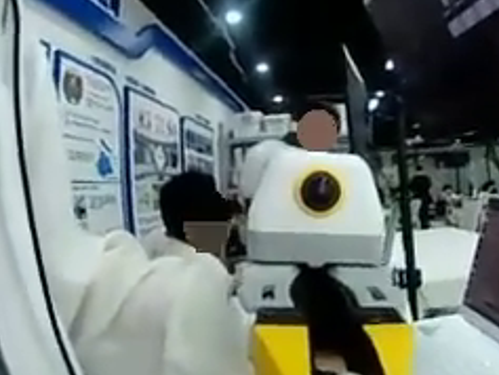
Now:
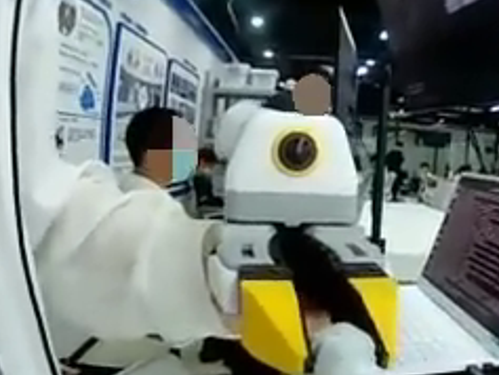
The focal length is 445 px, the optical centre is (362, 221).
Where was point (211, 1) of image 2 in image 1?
[214, 53]
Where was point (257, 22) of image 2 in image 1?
[263, 68]
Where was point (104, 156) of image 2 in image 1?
[128, 223]
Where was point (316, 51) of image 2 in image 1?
[325, 90]
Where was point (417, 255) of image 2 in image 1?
[456, 282]
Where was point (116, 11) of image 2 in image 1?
[121, 75]
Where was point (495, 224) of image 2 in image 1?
out of view
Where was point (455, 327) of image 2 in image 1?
out of view
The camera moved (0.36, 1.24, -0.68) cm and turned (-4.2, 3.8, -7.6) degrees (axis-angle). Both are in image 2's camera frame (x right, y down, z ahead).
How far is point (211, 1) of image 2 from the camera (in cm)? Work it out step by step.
Same point in image 1: (214, 53)
Lens distortion: too large to triangulate
Depth ≈ 337.8 cm
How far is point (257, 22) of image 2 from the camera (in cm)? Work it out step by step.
Same point in image 1: (263, 68)
Lens distortion: too large to triangulate
Depth ≈ 427.2 cm
